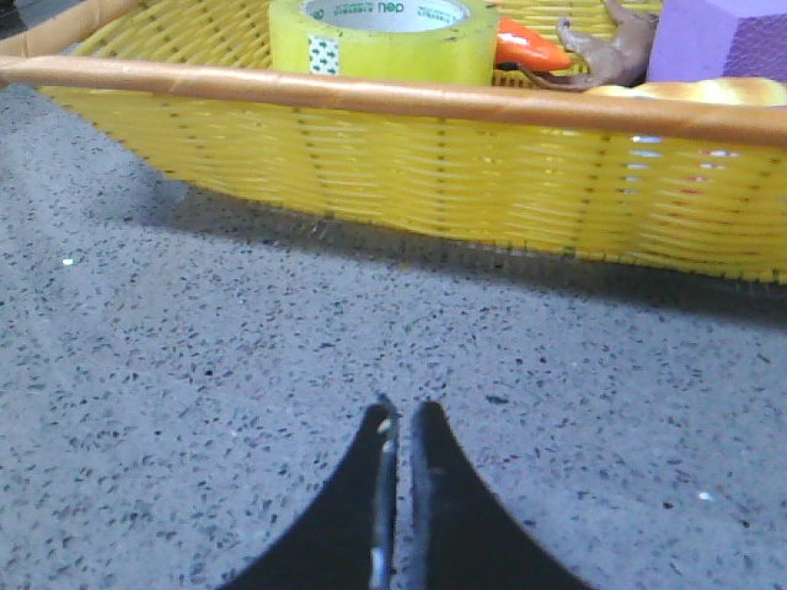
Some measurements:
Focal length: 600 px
Prompt: Pick whichever of the purple block near (706, 37) and the tape near (397, 39) is closer to the fingertips. Reply in plain English.
Response: The closer one is the tape.

Prompt: how far should the hand go to the side and up or down to be in front of the yellow basket near (657, 183)
A rough figure will do. Reply in plain English.
Response: Adjust 7 centimetres right and 4 centimetres up.

Prompt: I need the approach-axis distance from the fingertips to the yellow basket near (657, 183). A rough figure will do. Reply in plain English.
Response: The yellow basket near (657, 183): 7 centimetres.

Prompt: In end-effector terms, how much left/right and up/down until the tool tip points at the orange carrot near (520, 46)? A rough figure will do. Reply in plain English.
Response: Correction is 7 centimetres right and 8 centimetres up.

Prompt: In the direction the fingers point, how far is the orange carrot near (520, 46) ahead of the jaws? A rough figure will do. Reply in plain English.
Response: Roughly 26 centimetres ahead of the tips.

